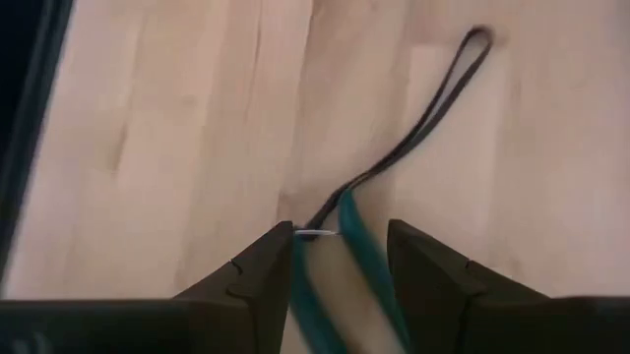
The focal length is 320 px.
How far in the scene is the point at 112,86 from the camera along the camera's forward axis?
0.178 meters

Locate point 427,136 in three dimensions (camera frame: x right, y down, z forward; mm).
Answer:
(52, -19, 142)

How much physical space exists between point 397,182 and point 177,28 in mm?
144

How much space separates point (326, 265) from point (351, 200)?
31 mm

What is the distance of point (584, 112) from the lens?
0.132 metres

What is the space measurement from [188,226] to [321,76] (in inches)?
3.89

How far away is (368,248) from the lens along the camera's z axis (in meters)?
0.133

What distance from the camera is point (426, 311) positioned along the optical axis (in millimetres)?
78

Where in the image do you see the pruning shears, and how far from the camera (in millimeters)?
(366, 252), 133 millimeters

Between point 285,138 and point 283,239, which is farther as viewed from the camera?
point 285,138

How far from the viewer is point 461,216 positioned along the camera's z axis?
0.135m

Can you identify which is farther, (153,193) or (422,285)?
(153,193)

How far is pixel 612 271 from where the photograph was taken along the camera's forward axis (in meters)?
0.123

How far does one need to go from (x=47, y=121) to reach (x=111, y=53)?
0.179ft

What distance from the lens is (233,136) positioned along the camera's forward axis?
16.0cm

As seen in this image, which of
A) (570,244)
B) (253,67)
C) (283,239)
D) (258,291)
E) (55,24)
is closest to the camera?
(258,291)

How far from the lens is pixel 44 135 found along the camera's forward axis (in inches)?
7.17

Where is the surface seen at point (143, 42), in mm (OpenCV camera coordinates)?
(-95, -76, 178)
